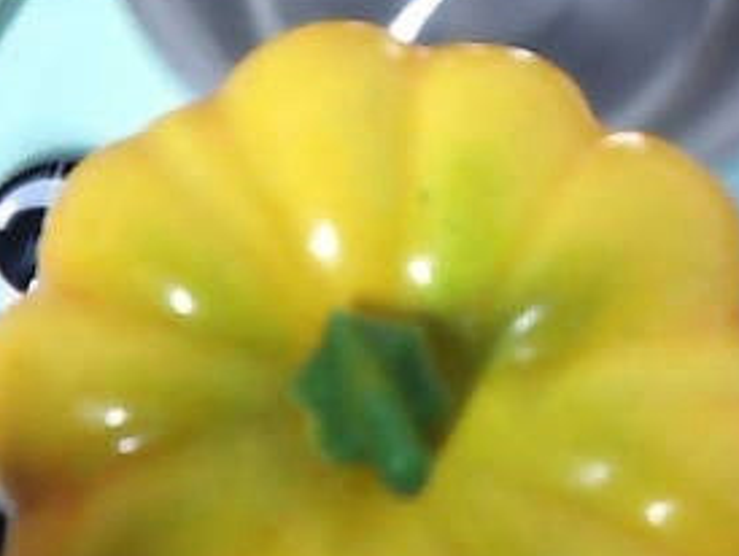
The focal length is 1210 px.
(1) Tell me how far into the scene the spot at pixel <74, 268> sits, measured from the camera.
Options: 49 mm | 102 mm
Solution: 102 mm
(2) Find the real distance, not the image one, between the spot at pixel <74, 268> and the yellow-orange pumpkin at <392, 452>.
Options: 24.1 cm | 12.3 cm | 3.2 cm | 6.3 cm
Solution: 3.2 cm
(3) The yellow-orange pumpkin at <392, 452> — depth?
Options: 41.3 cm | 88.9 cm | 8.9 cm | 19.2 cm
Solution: 8.9 cm
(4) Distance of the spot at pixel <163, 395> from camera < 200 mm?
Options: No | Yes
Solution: Yes
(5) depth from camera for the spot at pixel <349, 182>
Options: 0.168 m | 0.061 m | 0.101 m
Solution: 0.101 m
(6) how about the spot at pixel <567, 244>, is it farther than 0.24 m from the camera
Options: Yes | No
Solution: No
